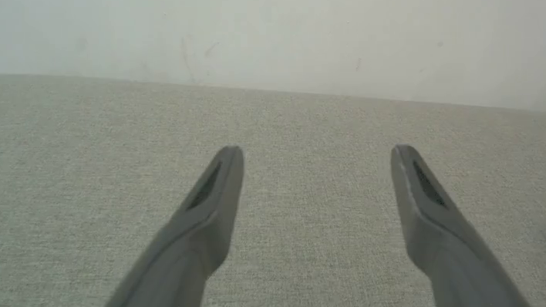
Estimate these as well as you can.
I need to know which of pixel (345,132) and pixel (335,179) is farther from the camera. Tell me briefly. Pixel (345,132), by depth.
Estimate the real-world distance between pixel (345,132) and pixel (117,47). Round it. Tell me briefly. roughly 38 cm
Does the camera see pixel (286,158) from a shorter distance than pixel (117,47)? yes
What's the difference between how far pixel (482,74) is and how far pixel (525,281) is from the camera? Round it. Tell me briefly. Around 36 cm, I think.
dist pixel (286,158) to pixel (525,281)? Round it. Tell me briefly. About 19 cm, straight-line.
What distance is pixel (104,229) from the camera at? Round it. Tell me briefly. About 26 cm from the camera.
